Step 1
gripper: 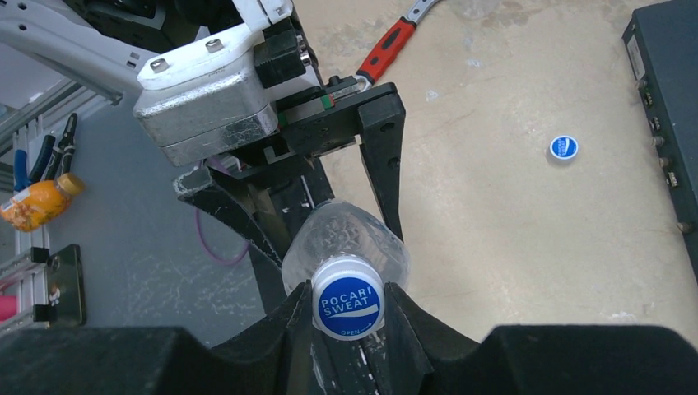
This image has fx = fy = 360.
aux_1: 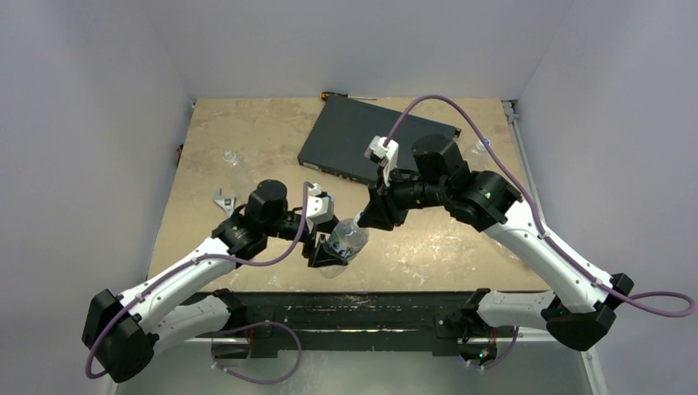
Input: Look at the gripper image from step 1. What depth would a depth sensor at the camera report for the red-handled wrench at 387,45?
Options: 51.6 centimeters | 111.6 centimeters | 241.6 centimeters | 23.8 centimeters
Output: 51.6 centimeters
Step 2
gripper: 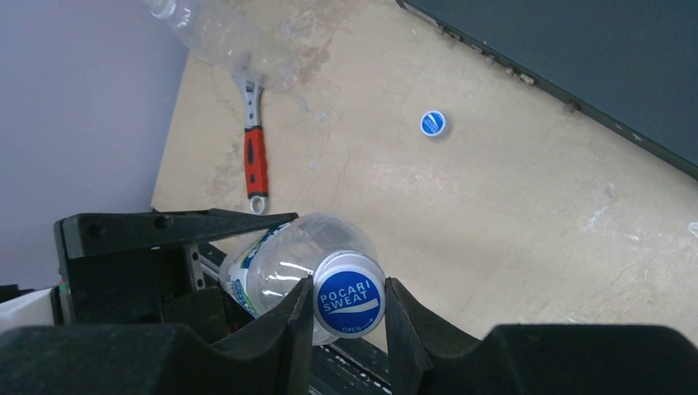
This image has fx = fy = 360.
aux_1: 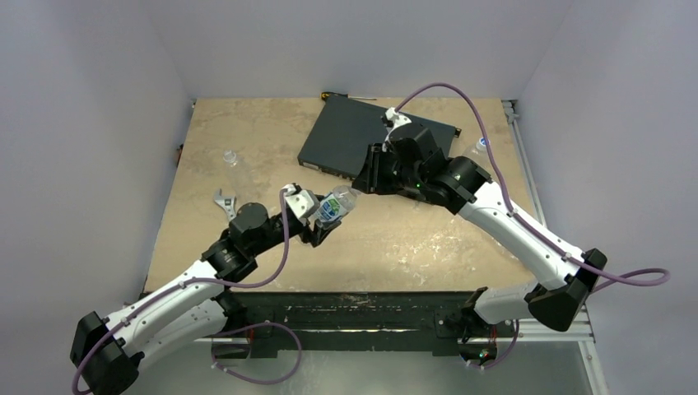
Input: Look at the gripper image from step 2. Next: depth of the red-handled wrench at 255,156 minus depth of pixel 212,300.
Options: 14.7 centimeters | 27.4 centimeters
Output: 27.4 centimeters
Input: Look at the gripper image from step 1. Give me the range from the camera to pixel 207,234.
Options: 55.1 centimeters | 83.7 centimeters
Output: 55.1 centimeters
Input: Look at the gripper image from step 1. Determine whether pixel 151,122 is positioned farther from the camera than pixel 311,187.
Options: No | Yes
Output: No
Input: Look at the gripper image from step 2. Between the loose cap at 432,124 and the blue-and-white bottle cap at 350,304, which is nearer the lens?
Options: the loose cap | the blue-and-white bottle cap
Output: the blue-and-white bottle cap
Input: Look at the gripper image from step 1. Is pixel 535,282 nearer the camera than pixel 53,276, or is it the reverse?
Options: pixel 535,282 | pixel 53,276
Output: pixel 535,282
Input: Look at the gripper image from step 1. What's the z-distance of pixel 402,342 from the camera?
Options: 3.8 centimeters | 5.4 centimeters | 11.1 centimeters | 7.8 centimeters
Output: 7.8 centimeters
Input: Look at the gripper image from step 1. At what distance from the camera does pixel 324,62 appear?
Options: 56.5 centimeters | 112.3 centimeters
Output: 56.5 centimeters
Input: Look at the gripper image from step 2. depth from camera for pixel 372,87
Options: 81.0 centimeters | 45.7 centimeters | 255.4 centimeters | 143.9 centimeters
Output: 45.7 centimeters
